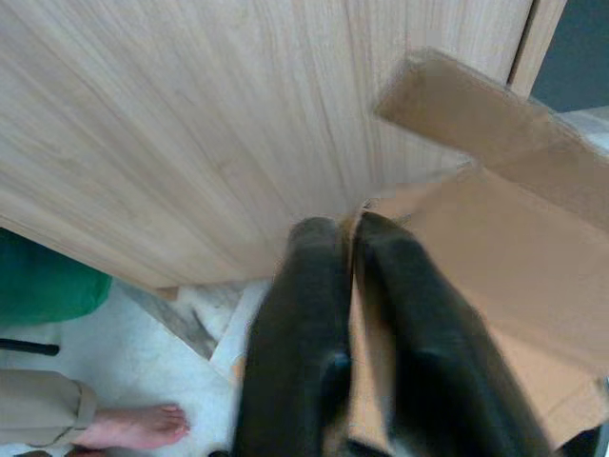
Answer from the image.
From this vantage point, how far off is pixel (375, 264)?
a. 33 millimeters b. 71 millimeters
b.
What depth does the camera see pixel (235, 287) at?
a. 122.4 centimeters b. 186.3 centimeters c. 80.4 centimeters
c.
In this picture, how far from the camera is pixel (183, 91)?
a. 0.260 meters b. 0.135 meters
a.
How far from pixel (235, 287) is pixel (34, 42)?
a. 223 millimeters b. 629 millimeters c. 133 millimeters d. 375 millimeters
b.
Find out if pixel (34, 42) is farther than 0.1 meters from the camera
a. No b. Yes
b.
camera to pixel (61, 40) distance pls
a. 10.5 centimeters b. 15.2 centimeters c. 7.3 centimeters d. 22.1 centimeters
d.
